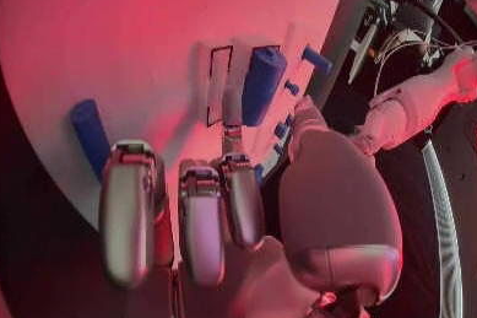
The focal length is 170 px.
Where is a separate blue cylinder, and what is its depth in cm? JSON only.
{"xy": [266, 69], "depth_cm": 12.7}
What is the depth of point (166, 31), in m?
0.08
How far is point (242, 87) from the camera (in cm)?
13.9
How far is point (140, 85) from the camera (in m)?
0.08
